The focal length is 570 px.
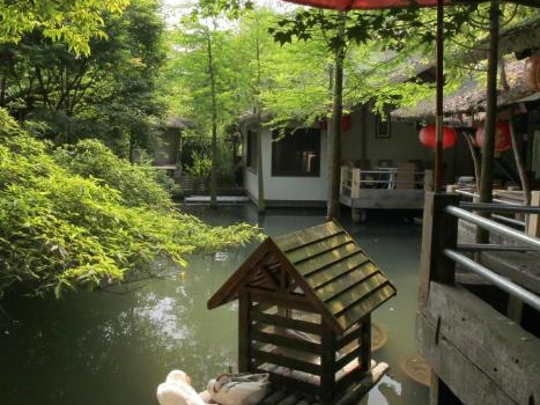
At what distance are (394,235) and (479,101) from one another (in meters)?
8.16

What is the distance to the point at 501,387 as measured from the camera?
138 inches

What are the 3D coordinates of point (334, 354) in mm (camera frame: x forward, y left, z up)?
(6457, -656, -1640)

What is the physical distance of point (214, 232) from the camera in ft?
34.4

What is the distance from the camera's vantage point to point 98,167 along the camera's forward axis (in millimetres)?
9424

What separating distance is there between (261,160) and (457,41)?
14.7 m

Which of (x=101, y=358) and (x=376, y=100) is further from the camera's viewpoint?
(x=376, y=100)

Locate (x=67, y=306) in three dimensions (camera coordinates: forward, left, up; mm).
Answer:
(10577, 3901, -1983)

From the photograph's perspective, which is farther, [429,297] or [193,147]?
[193,147]

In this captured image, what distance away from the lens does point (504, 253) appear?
5.44 metres

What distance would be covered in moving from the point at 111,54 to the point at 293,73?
5.25 m

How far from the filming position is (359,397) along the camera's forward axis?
688cm

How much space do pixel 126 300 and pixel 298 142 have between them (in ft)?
39.8

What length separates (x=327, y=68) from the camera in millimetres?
14773

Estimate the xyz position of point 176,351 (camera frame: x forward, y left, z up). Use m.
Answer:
(9.38, 1.58, -2.44)

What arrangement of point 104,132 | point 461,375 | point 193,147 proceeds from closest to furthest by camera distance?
point 461,375
point 104,132
point 193,147

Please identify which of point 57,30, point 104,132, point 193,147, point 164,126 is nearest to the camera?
point 57,30

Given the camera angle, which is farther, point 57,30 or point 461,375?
point 57,30

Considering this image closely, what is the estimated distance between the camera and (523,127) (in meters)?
12.7

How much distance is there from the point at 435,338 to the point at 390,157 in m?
17.9

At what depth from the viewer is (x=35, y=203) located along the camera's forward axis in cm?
611

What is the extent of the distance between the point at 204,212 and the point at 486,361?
18749 mm

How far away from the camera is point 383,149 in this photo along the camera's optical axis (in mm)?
21896
